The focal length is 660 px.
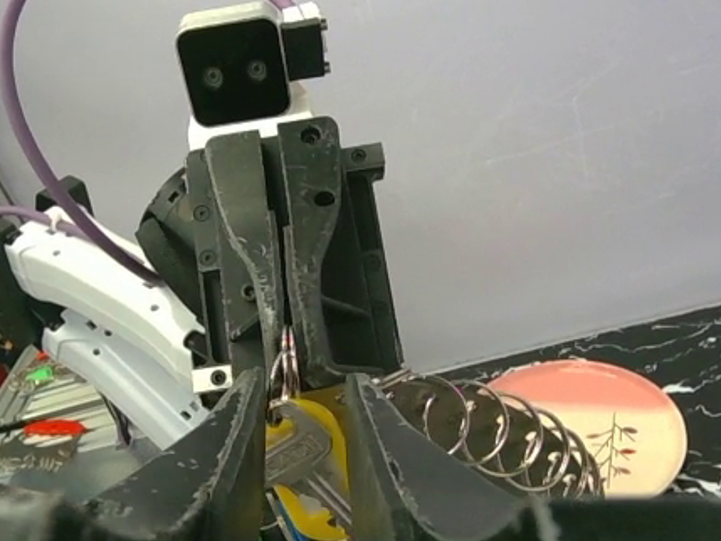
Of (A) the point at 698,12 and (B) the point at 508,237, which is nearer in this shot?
(A) the point at 698,12

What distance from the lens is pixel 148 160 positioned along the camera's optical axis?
0.719 metres

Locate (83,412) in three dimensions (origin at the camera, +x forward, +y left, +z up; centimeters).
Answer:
(92.2, 40.4, -20.7)

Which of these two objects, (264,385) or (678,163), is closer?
(264,385)

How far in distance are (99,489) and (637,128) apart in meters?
0.737

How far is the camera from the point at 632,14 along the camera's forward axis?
0.661 meters

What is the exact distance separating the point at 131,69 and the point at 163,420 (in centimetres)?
37.7

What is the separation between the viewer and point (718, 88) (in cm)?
70.0

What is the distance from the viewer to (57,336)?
1.622ft

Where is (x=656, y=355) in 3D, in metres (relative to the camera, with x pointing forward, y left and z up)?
(0.715, -0.312, -0.091)

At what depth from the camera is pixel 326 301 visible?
219 millimetres

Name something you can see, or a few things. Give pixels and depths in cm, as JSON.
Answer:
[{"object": "keys", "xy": [331, 469], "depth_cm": 16.0}]

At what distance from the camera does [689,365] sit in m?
0.690

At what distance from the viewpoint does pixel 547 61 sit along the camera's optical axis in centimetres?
68.0

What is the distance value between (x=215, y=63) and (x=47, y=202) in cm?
28.1

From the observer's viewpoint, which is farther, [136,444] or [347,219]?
[136,444]

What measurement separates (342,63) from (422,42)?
0.269 ft

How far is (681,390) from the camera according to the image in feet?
2.178
